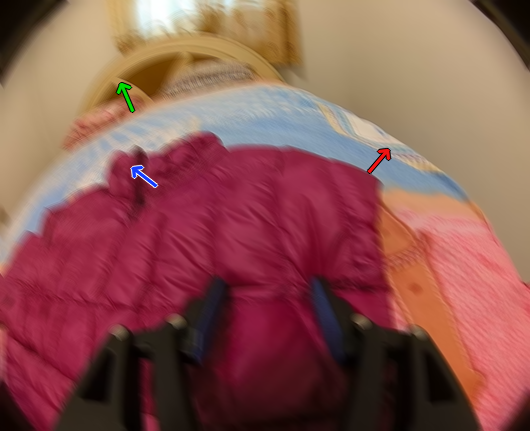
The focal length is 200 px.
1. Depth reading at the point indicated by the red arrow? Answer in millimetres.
270 millimeters
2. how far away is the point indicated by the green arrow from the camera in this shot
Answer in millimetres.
981 millimeters
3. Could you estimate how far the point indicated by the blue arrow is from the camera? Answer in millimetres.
191 millimeters
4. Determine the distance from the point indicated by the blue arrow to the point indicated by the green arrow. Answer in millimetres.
1659 millimeters
